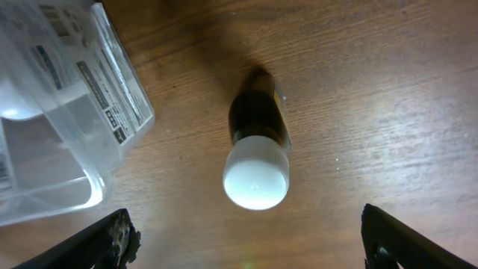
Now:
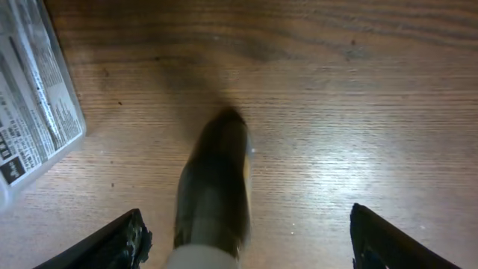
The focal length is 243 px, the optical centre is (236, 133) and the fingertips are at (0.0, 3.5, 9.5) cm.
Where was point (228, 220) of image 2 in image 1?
[266, 123]
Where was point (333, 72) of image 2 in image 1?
[332, 11]
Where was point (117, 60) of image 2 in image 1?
[166, 54]
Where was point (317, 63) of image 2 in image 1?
[317, 8]
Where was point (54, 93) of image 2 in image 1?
[130, 85]
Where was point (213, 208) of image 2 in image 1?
[254, 117]
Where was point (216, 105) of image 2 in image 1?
[245, 67]
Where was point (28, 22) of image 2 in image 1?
[108, 39]
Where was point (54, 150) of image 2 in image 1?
[138, 125]
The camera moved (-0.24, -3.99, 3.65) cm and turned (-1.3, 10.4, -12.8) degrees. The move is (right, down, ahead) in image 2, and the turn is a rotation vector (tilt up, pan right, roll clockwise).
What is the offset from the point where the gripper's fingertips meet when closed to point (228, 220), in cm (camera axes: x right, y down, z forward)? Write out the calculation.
Match in image 1: (266, 123)
Lens distortion: small
Corrected for the turn = (266, 123) rotated by (1.3, -10.4, 12.8) degrees = (224, 120)
Shift in y = 120 - 220 = -100 px
Pixels from centre = 120 - 133 = -13 px
Depth = (focal length × move down - pixels from centre × move ahead) / shift = (243 × (-3.99) - (-13) × 3.65) / (-100) = (-969.57 - (-47.45)) / (-100) = -922.12 / (-100) = 9.2 cm
Right of the camera = (x - centre x) × depth / focal length = (228 - 236) × 9.2 / 243 = -0.3 cm
Down from the camera = (y - centre y) × depth / focal length = (220 - 133) × 9.2 / 243 = 3.3 cm
From the fingertips = (right, down, depth) - fingertips = (-0.3, 3.3, 9.2) - (0.0, 3.5, 9.5) = (-0.3, -0.2, -0.3) cm
Would closing now pinch that exact spot? yes
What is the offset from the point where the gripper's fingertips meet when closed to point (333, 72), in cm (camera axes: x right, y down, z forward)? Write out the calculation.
Match in image 1: (332, 11)
Lens distortion: small
Corrected for the turn = (332, 11) rotated by (1.3, -10.4, 12.8) degrees = (308, 30)
Shift in y = 30 - 72 = -42 px
Pixels from centre = 30 - 133 = -103 px
Depth = (focal length × move down - pixels from centre × move ahead) / shift = (243 × (-3.99) - (-103) × 3.65) / (-42) = (-969.57 - (-375.95)) / (-42) = -593.62 / (-42) = 14.1 cm
Right of the camera = (x - centre x) × depth / focal length = (333 - 236) × 14.1 / 243 = 5.6 cm
Down from the camera = (y - centre y) × depth / focal length = (72 - 133) × 14.1 / 243 = -3.5 cm
From the fingertips = (right, down, depth) - fingertips = (5.6, -3.5, 14.1) - (0.0, 3.5, 9.5) = (5.6, -7.0, 4.6) cm
Would closing now pinch that exact spot? no
